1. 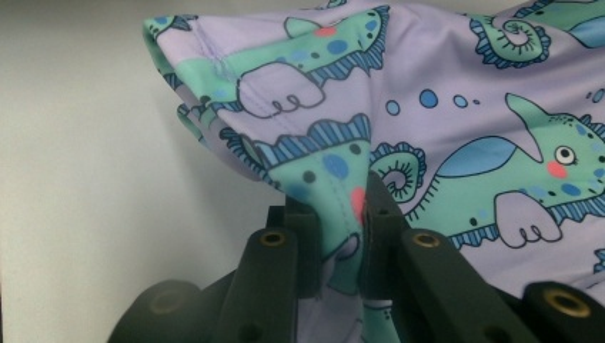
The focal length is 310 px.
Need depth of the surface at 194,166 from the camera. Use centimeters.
16
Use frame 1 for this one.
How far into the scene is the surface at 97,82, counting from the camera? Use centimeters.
17
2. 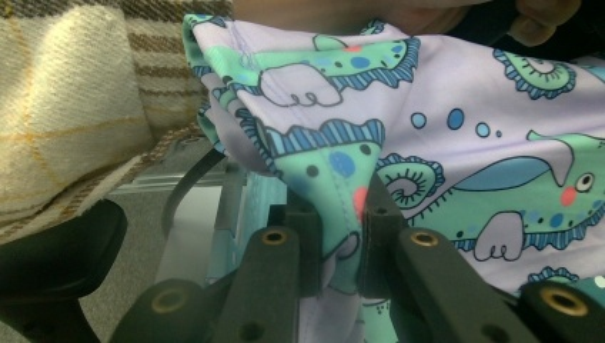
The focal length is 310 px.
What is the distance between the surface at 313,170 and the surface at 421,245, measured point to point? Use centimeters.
3
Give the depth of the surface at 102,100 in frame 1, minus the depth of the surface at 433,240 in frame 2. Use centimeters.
9
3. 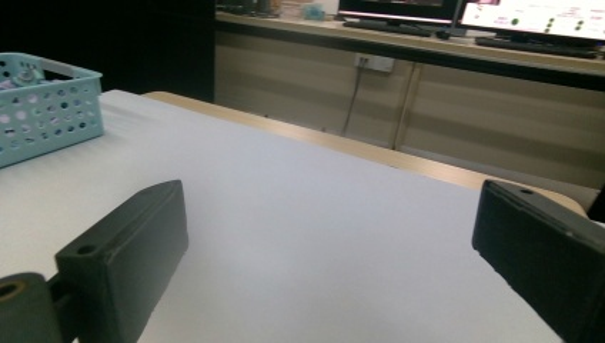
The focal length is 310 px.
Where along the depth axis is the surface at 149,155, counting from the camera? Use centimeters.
39
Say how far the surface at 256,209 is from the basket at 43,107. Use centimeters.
28
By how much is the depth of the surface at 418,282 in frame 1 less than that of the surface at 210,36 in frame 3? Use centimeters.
125
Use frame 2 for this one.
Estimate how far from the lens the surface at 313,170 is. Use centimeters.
8
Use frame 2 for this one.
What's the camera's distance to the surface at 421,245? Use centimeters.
7
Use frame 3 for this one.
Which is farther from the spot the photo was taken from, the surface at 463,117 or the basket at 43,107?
surface at 463,117
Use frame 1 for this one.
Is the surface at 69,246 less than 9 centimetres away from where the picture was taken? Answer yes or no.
no
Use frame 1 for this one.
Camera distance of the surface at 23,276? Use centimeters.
14
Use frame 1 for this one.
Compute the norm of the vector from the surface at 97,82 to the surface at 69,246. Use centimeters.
9
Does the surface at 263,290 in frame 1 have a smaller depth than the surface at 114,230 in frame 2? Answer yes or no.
yes
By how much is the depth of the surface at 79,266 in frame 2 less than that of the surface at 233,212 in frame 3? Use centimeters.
8
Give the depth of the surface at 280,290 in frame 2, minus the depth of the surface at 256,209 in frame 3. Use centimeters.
-26
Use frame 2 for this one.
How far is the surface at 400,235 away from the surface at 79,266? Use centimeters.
26
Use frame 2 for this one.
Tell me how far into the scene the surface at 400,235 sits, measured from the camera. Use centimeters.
7
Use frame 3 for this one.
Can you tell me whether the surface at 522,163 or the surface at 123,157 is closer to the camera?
surface at 123,157
